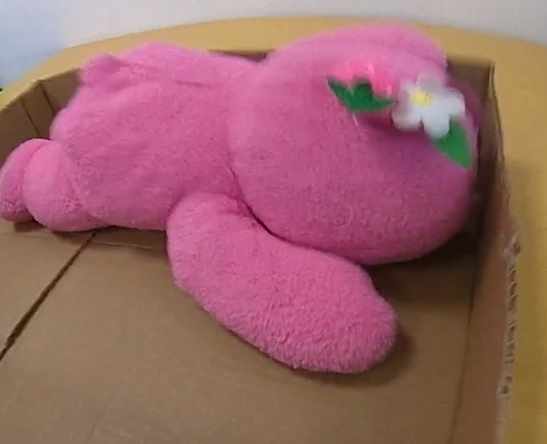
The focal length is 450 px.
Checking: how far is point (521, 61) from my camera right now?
Estimated at 58.2 cm.
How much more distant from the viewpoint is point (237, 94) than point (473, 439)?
11.5 cm farther.
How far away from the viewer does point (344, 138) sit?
I'd say 20.1 cm.
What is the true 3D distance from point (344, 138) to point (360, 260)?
About 6.2 cm.
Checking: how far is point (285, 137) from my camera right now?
The camera is 21.7 cm from point (285, 137).
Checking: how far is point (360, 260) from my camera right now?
I'd say 22.3 cm.
